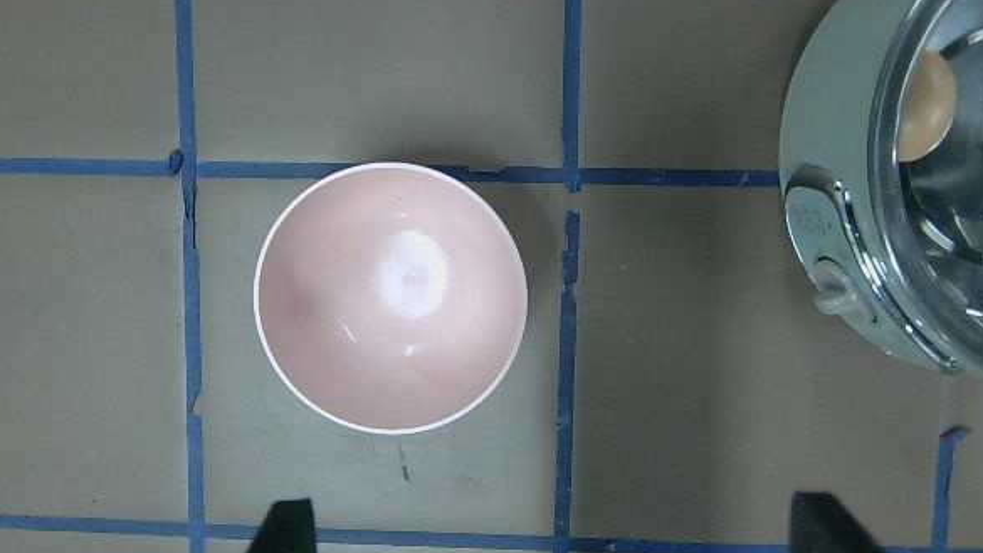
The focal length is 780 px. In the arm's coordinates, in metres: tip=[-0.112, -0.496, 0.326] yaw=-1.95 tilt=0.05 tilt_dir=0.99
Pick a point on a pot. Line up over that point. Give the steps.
Pot: pixel (903, 234)
Going straight down, the gripper lands at: (530, 279)
Offset right in the image ≈ 0.167 m
Offset up in the image ≈ 0.040 m
Image right, in the arm's axes = (cos(yaw), sin(yaw)) = (cos(-1.95), sin(-1.95)) = (-0.370, -0.929)
Image up, in the arm's axes = (-sin(yaw), cos(yaw)) = (0.929, -0.370)
Move = offset right × image right + offset up × image up = 0.167 × (-0.370, -0.929) + 0.040 × (0.929, -0.370) = (-0.025, -0.170) m
Target = tip + move = (-0.112, -0.496) + (-0.025, -0.170) = (-0.137, -0.666) m
Distance to move = √((-0.025)² + (-0.170)²) = 0.172 m
Lined up before the move (within 0.02 m)? 0.172 ≥ 0.02, so no
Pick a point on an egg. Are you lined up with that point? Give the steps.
Egg: pixel (928, 110)
Going straight down, the gripper lands at: (530, 279)
Offset right in the image ≈ 0.199 m
Offset up in the image ≈ 0.098 m
Image right, in the arm's axes = (cos(yaw), sin(yaw)) = (cos(-1.95), sin(-1.95)) = (-0.370, -0.929)
Image up, in the arm's axes = (-sin(yaw), cos(yaw)) = (0.929, -0.370)
Move = offset right × image right + offset up × image up = 0.199 × (-0.370, -0.929) + 0.098 × (0.929, -0.370) = (0.017, -0.221) m
Target = tip + move = (-0.112, -0.496) + (0.017, -0.221) = (-0.095, -0.717) m
Distance to move = √(0.017² + (-0.221)²) = 0.222 m
Lined up (within 0.02 m)? 0.222 ≥ 0.02, so no
